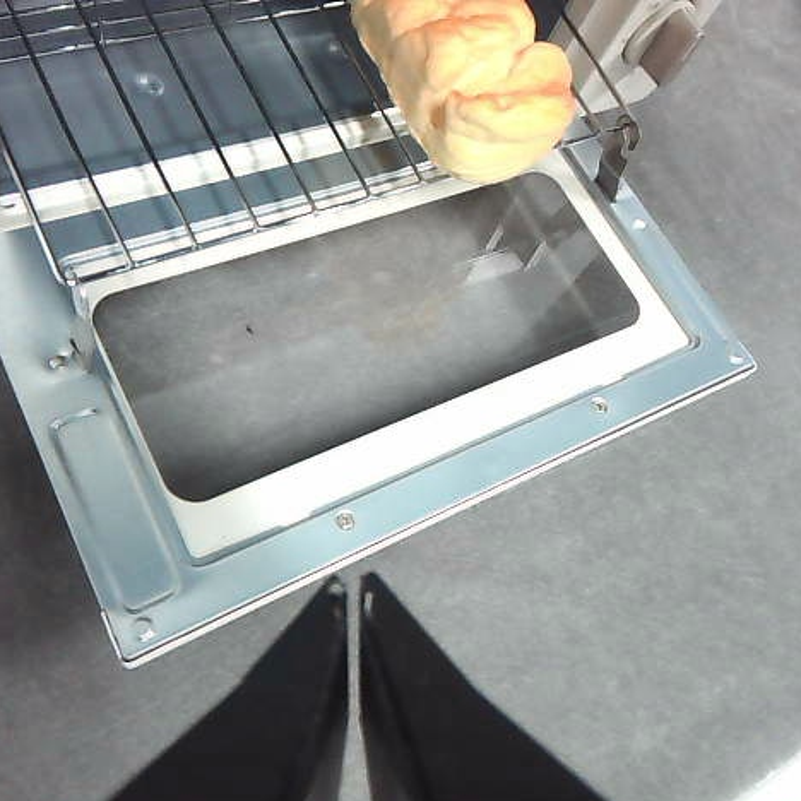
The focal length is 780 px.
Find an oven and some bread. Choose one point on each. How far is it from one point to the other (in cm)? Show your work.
Oven: pixel (286, 343), depth: about 34.6 cm
Bread: pixel (481, 93), depth: about 27.3 cm
Offset in the image plane: about 11.0 cm
Depth offset = 34.6 - 27.3 = 7.3 cm
Total distance = sqrt(offset in the image plane^2 + depth offset^2) = sqrt(11.0^2 + 7.3^2) = 13.2 cm
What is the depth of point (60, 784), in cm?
25.7
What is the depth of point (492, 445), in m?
0.30
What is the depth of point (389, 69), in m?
0.30
